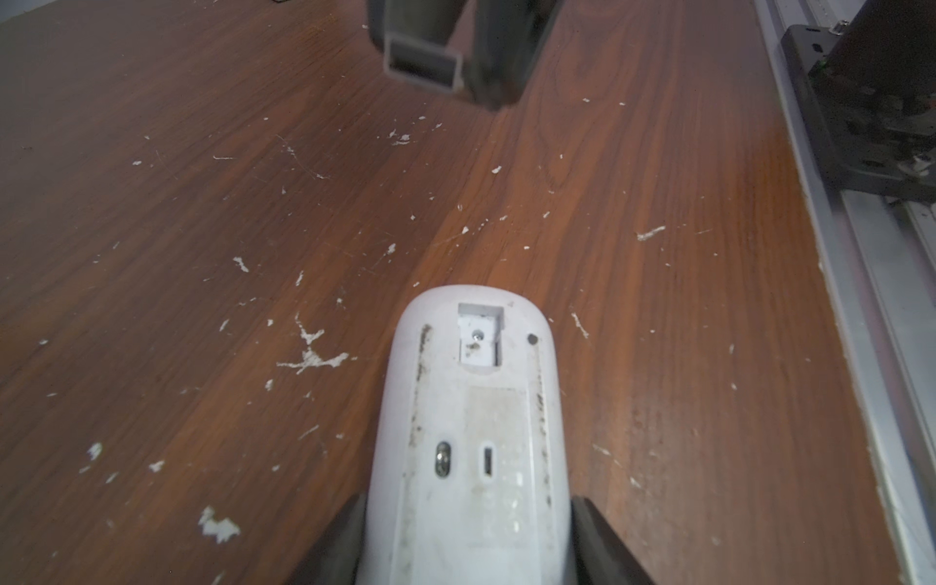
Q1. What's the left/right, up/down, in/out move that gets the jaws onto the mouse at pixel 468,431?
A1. right 0.000 metres, up 0.018 metres, forward 0.007 metres

